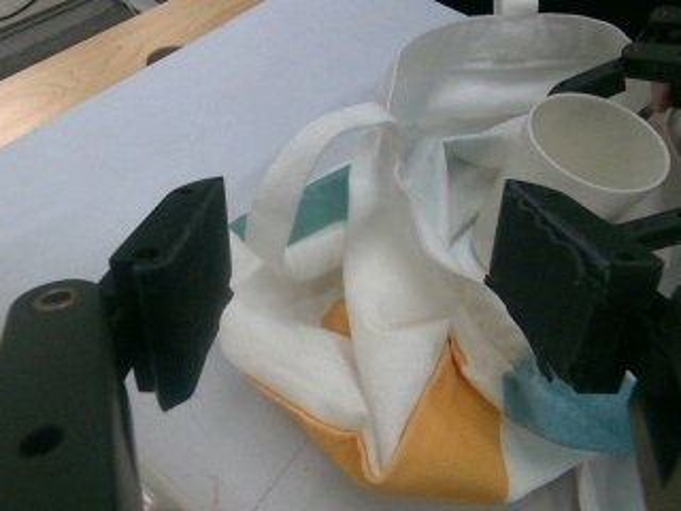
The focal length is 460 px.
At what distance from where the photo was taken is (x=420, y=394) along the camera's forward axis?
19.7cm

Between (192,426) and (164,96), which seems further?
(164,96)

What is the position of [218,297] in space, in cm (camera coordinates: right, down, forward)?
(-2.7, 0.9, 10.2)

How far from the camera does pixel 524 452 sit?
209mm

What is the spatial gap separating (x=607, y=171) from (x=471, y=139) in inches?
3.12

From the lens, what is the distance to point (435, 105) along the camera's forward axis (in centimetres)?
32.4

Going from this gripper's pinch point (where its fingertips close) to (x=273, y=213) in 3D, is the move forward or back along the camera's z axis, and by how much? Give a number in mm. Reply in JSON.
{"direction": "forward", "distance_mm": 109}

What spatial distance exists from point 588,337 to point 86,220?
12.06 inches

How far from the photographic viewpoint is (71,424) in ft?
0.17

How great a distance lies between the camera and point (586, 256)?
8.1 centimetres

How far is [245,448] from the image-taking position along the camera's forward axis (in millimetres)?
233

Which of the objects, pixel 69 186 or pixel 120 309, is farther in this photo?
pixel 69 186

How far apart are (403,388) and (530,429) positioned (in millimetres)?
56

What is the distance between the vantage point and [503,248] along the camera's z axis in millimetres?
109

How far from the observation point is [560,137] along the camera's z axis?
0.878ft

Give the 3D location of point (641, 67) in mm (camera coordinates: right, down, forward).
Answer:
(162, -101, 250)

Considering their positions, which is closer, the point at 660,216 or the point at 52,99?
the point at 660,216

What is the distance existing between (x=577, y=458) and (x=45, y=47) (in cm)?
171.0

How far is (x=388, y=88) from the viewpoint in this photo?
0.26 metres

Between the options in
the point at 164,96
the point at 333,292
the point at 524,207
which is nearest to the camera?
the point at 524,207

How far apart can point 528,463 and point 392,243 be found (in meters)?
0.12

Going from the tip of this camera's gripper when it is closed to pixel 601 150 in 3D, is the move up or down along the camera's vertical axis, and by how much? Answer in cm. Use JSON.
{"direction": "up", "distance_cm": 5.5}

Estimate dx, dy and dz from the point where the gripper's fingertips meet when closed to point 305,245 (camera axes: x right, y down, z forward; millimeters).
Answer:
(-24, -1, 171)

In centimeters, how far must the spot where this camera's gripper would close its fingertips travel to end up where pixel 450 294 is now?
12.4

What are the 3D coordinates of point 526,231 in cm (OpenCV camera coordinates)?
(4.0, -0.5, 9.9)

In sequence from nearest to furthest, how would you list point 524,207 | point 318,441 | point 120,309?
point 120,309, point 524,207, point 318,441

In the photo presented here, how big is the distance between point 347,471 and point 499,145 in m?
0.22
